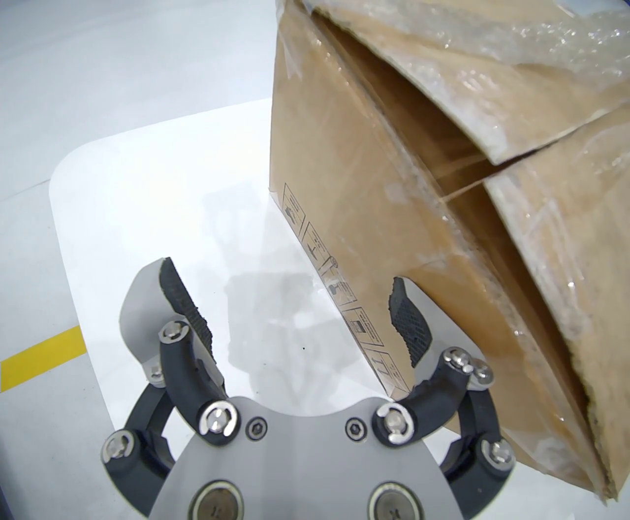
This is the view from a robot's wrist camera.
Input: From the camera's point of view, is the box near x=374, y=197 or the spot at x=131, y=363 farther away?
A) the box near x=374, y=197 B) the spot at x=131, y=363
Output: B
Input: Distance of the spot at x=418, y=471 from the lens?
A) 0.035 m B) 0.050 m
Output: B
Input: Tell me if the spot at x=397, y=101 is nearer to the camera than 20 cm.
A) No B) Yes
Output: B
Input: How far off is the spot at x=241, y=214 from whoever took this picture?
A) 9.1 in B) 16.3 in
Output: A
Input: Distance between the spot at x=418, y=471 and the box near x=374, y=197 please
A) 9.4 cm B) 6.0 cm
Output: A
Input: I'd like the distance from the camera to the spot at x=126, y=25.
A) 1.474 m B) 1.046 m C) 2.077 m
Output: B
